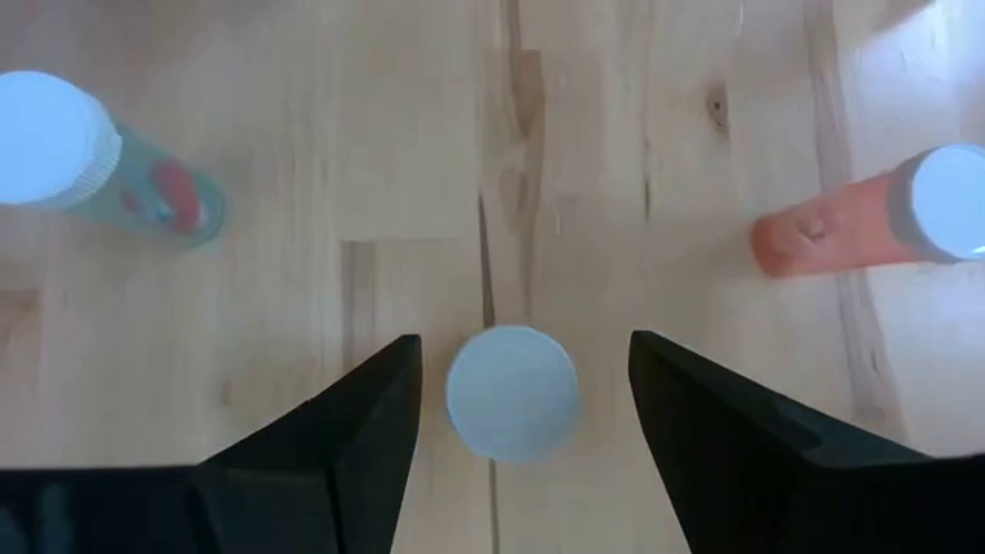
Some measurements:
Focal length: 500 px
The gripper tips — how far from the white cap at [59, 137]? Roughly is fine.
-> 4 in
